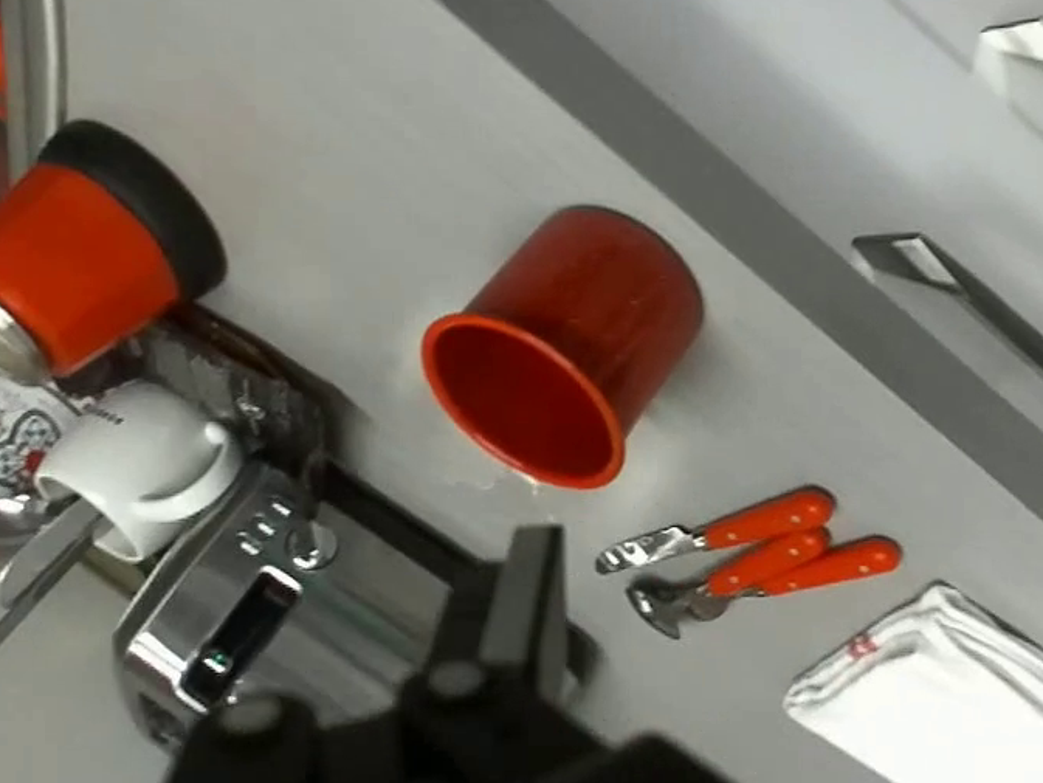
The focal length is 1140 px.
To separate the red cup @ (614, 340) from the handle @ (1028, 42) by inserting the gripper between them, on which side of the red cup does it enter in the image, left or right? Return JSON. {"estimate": "right"}
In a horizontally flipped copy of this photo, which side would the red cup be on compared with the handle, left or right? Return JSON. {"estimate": "right"}
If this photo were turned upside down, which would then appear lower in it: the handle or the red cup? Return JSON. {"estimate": "the handle"}
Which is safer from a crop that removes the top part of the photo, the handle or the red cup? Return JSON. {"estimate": "the red cup"}
